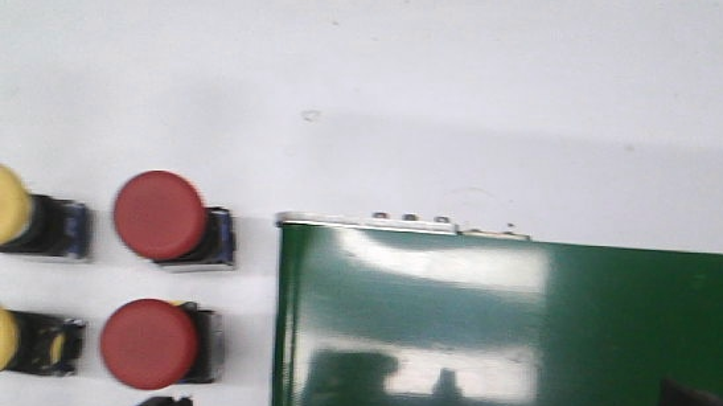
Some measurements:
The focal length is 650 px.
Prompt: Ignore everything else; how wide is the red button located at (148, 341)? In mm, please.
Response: 37 millimetres

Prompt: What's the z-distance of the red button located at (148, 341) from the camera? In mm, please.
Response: 266 millimetres

